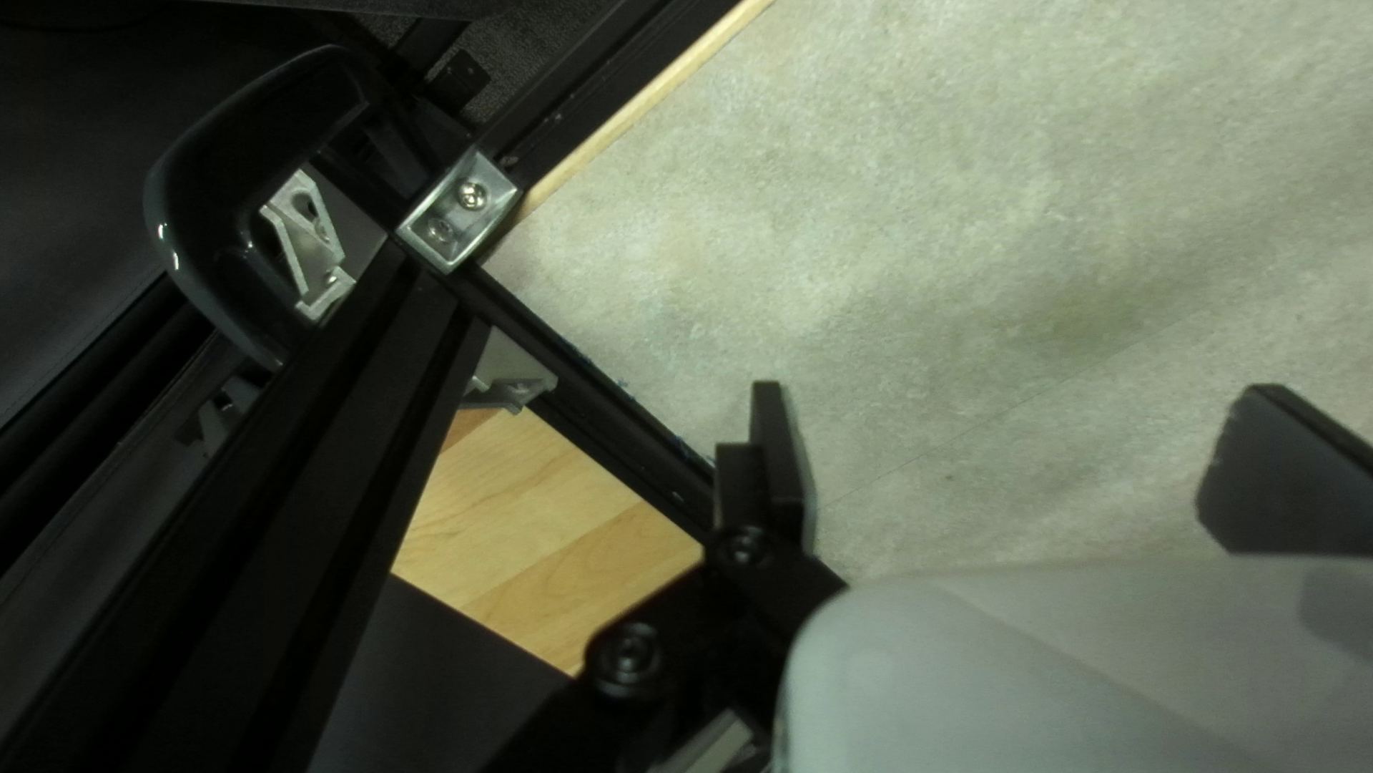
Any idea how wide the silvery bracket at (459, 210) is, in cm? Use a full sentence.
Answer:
To fit around the silvery bracket at (459, 210), the fingers should spread 2.0 centimetres.
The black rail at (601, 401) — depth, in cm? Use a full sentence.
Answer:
Measured from the camera, the black rail at (601, 401) is 26.7 centimetres away.
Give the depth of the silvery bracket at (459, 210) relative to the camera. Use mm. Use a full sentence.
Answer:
Seen from the camera, the silvery bracket at (459, 210) lies at a depth of 229 millimetres.
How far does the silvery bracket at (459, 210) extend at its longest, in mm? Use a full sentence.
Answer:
The longest side of the silvery bracket at (459, 210) is approximately 34 millimetres.
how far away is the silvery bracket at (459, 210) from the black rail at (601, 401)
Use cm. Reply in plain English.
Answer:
Straight-line distance, the black rail at (601, 401) to the silvery bracket at (459, 210): 7.9 centimetres.
